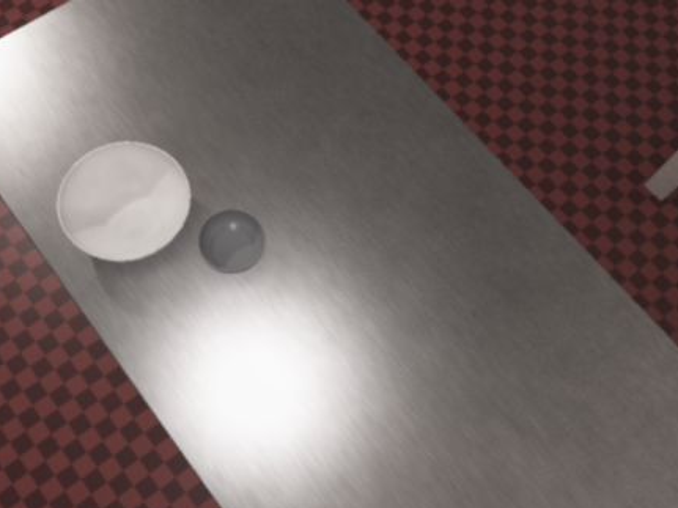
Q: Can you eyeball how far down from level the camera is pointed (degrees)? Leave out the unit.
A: 67
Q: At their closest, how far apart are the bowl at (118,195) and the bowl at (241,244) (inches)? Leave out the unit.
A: 0.8
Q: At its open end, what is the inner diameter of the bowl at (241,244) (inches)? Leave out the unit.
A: 3.3
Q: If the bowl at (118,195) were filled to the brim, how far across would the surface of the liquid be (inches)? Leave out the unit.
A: 6.5
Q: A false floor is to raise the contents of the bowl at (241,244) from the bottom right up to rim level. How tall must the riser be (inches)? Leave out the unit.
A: 1.2
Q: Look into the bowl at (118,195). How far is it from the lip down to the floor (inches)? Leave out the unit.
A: 1.8
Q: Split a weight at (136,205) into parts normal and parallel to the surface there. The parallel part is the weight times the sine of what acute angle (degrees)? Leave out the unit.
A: 0
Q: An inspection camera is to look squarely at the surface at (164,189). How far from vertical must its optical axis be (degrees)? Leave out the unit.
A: 31
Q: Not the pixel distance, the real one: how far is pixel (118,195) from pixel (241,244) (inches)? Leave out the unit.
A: 7.2
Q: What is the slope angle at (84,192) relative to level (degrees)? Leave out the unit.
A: 38
